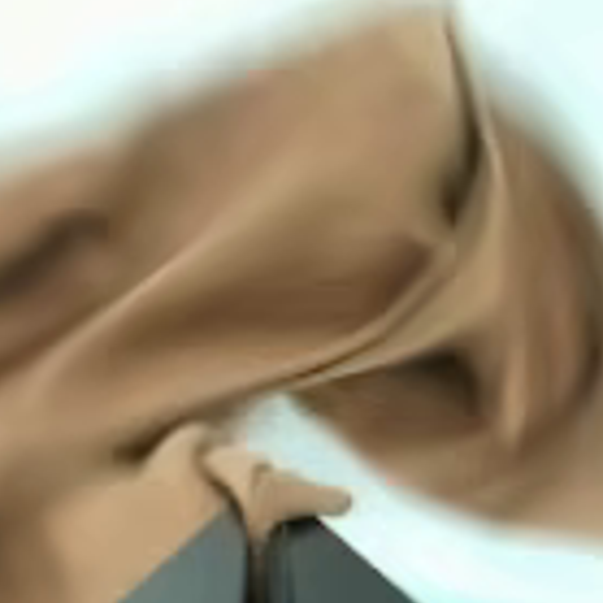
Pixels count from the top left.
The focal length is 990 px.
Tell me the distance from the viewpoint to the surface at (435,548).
about 304 mm
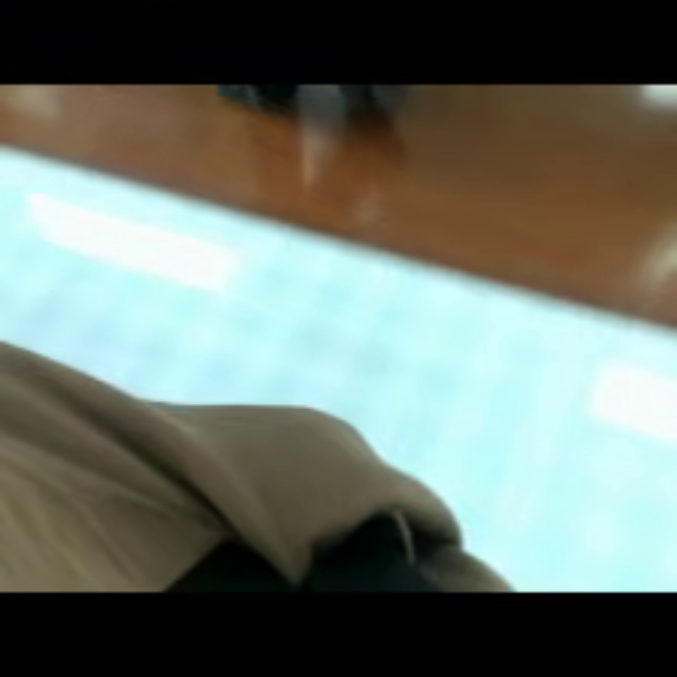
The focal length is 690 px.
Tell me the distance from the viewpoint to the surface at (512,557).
about 658 mm
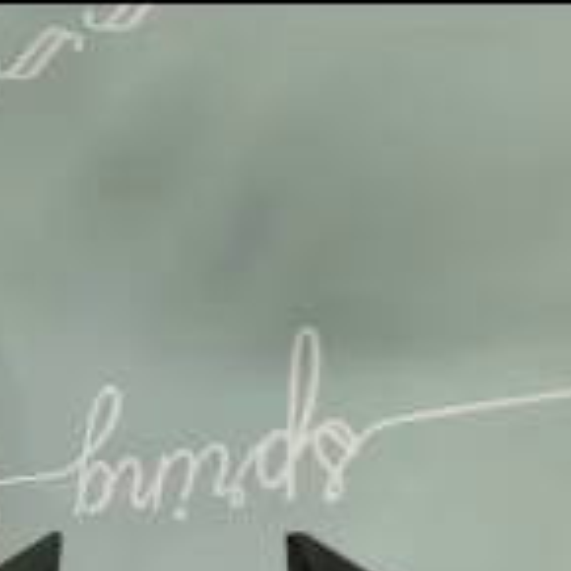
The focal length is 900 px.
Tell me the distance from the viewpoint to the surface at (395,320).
about 223 mm
